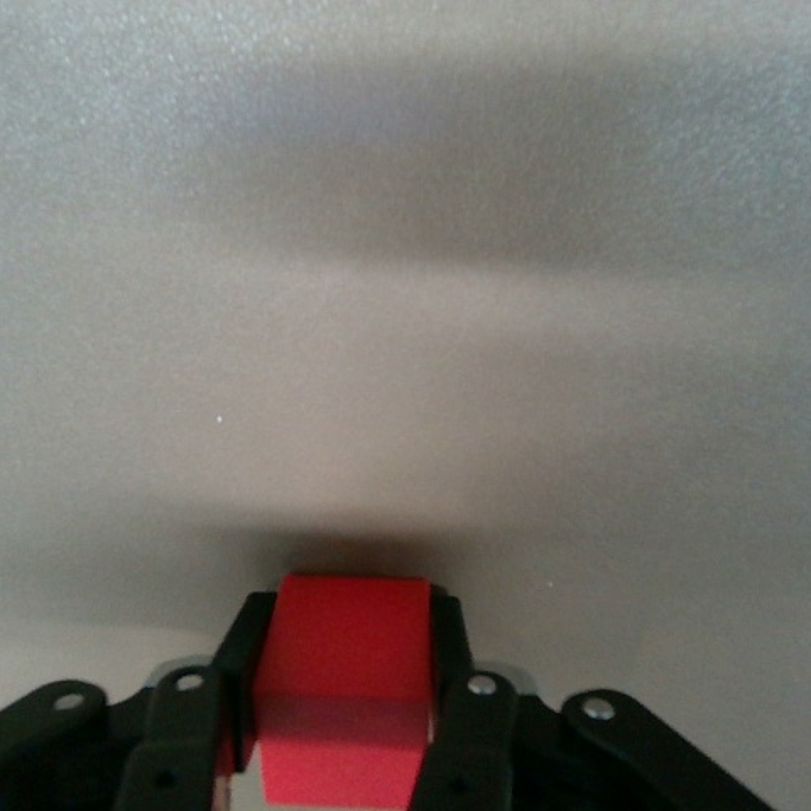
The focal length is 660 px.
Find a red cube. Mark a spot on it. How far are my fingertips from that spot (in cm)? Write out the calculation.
Where the fingertips would meet: pixel (350, 660), depth ≈ 16.4 cm
Red cube: pixel (347, 686), depth ≈ 12.7 cm
Ahead = object depth - fingertip depth = 12.7 - 16.4 = -3.7 cm
Right of the fingertips ≈ 0.2 cm
Down from the fingertips ≈ -0.9 cm
Straight-line distance = sqrt(ahead^2 + right^2 + down^2) = sqrt((-3.7)^2 + 0.2^2 + (-0.9)^2) = 3.8 cm
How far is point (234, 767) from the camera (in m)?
0.126
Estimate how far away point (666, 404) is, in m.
0.133
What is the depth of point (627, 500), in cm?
14.3
